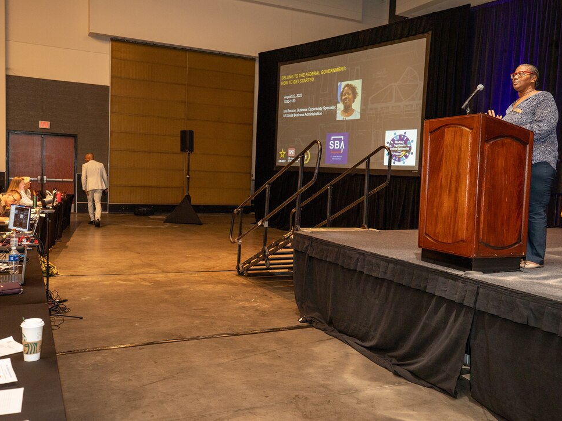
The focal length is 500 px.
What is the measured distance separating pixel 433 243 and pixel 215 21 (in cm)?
1177

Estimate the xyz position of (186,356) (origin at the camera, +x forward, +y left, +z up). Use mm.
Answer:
(3421, 642, -1000)

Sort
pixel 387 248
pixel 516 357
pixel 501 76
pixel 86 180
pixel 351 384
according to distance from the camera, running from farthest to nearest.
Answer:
pixel 86 180
pixel 501 76
pixel 387 248
pixel 351 384
pixel 516 357

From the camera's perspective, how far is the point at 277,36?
13.8m

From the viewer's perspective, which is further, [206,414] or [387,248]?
[387,248]

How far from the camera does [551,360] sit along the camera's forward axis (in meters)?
2.28

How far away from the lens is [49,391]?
1.48m

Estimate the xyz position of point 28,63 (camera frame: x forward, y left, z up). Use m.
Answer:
(12.13, 6.07, 3.55)

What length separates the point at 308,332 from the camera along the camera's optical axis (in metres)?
4.07

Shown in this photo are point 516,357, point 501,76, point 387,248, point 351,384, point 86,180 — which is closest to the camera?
point 516,357

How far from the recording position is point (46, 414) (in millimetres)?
1351

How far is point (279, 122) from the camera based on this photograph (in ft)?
38.4

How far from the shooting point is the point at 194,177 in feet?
45.8

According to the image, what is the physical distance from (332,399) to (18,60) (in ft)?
40.1

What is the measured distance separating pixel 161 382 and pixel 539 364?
6.77ft

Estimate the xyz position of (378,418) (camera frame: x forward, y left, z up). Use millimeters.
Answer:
(2568, -502, -1079)

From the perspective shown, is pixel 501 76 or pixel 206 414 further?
pixel 501 76

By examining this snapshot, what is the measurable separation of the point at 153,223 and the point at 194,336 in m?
7.94

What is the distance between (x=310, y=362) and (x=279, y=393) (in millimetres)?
556

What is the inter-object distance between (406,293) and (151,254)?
504 centimetres

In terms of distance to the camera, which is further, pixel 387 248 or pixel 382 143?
pixel 382 143

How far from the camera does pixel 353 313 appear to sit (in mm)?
3805

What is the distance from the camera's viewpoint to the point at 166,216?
1346cm
